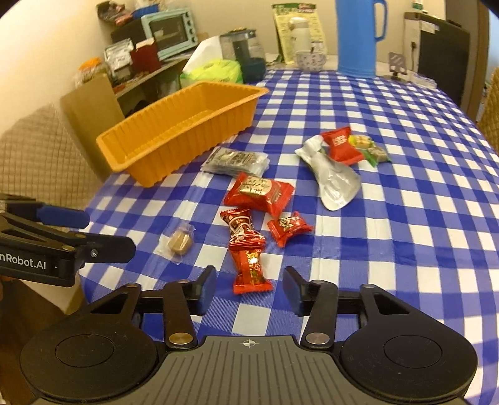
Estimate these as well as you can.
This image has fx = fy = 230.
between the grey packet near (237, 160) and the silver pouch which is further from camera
grey packet
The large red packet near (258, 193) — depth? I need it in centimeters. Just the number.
23.8
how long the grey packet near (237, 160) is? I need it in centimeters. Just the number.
8.5
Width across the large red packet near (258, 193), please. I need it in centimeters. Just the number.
3.5
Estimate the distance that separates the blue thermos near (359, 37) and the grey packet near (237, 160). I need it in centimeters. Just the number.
58.2
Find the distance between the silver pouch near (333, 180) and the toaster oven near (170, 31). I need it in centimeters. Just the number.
137.7
